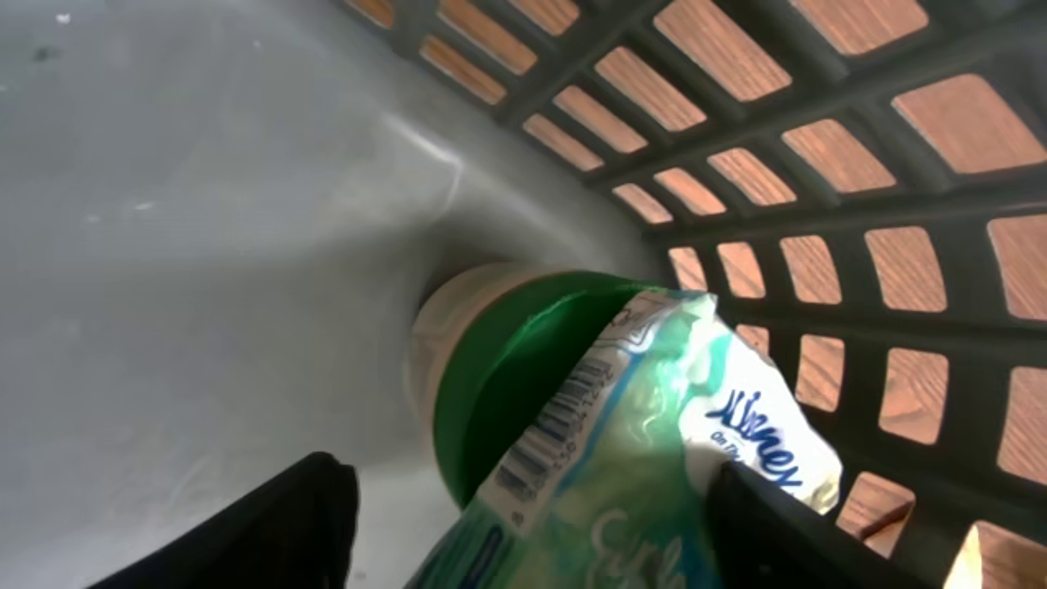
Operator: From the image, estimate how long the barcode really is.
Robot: 2.3cm
